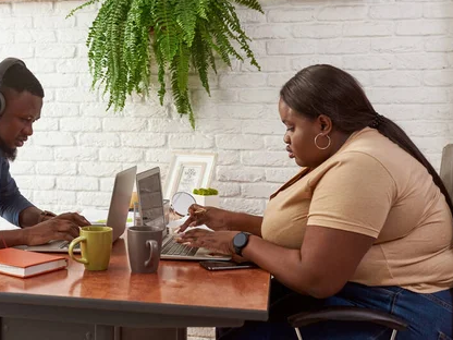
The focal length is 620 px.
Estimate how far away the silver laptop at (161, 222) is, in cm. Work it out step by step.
Edges: (140, 171), (211, 260)
True size across the view ≈ 32.0 cm
Size in pixels = √((211 − 140)² + (260 − 171)²) = 114 px
Depth = focal length × true size ÷ size in pixels = 620 × 32.0 ÷ 114 = 174.0 cm
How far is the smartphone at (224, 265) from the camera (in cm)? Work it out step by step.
Edges: (200, 265), (255, 265)
True size across the view ≈ 13.3 cm
Size in pixels = 255 − 200 = 55 px
Depth = focal length × true size ÷ size in pixels = 620 × 13.3 ÷ 55 = 149.9 cm
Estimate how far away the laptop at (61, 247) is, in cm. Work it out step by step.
Edges: (28, 250), (136, 167)
True size across the view ≈ 38.3 cm
Size in pixels = √((136 − 28)² + (250 − 167)²) = 136 px
Depth = focal length × true size ÷ size in pixels = 620 × 38.3 ÷ 136 = 174.6 cm
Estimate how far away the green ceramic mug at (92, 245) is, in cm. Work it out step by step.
Edges: (91, 225), (91, 271)
True size across the view ≈ 10.7 cm
Size in pixels = 271 − 225 = 46 px
Depth = focal length × true size ÷ size in pixels = 620 × 10.7 ÷ 46 = 144.2 cm
